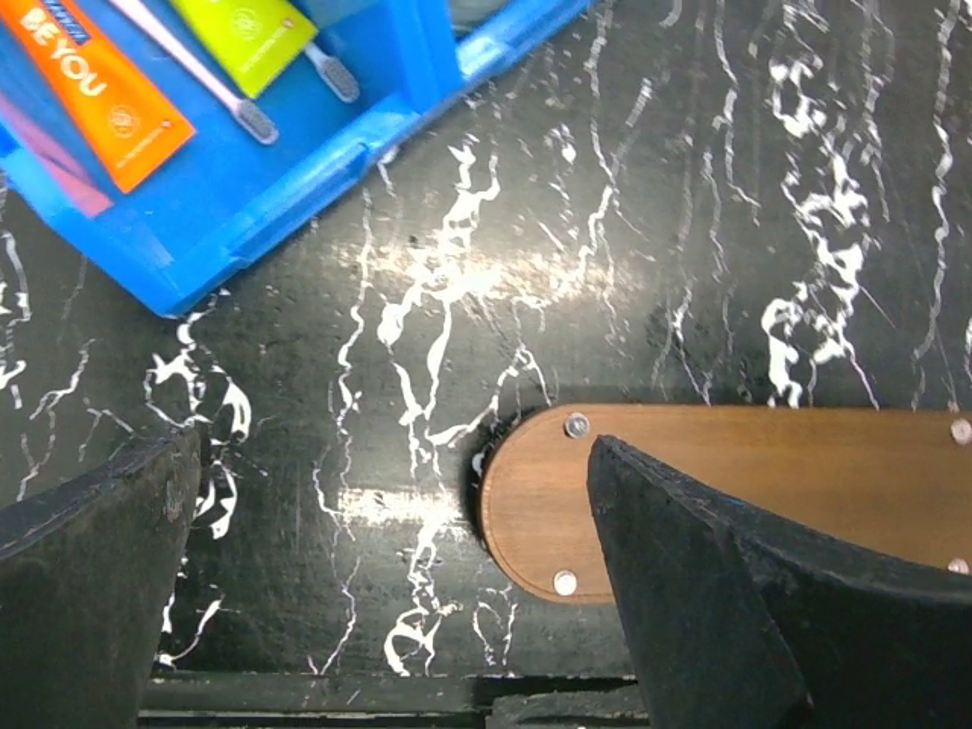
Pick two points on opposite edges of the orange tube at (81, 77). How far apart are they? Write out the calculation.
Physical span ≈ 3.6 cm
Edges: (57, 97), (118, 48)
Span in the image = √((118 - 57)² + (97 - 48)²) = 78 px
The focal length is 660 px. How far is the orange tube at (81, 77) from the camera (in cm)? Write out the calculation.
Depth = focal length · physical span / span in the image = 660 · 3.6 / 78 = 30.5 cm
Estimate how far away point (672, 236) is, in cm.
35.6
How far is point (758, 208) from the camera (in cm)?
36.1
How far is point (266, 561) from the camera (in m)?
0.336
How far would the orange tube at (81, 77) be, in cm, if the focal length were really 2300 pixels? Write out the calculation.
Depth = focal length · physical span / span in the image = 2300 · 3.6 / 78 = 106.2 cm
